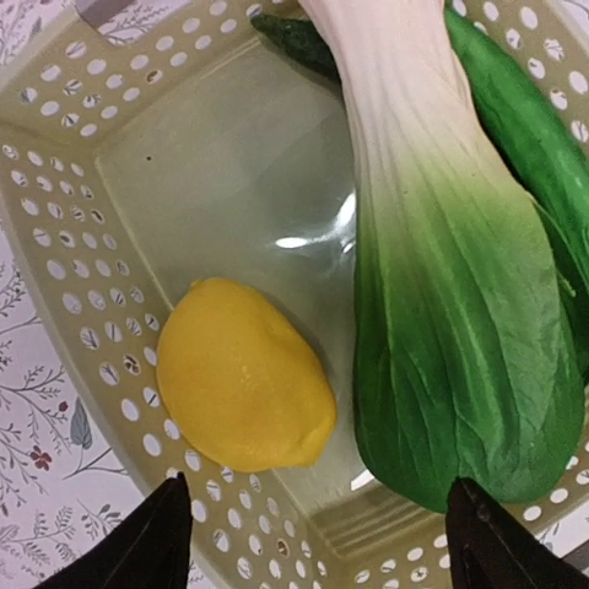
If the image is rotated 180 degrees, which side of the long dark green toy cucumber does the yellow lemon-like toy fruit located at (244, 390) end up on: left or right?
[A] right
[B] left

A

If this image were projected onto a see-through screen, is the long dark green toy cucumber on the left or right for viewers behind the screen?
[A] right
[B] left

B

